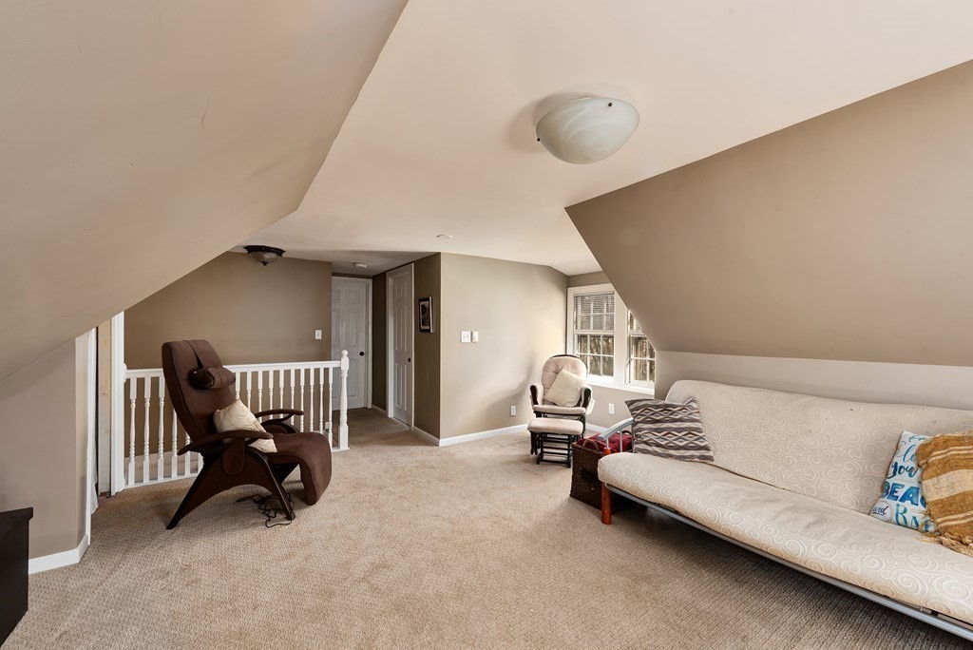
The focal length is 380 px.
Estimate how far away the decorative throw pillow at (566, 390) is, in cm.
422.0
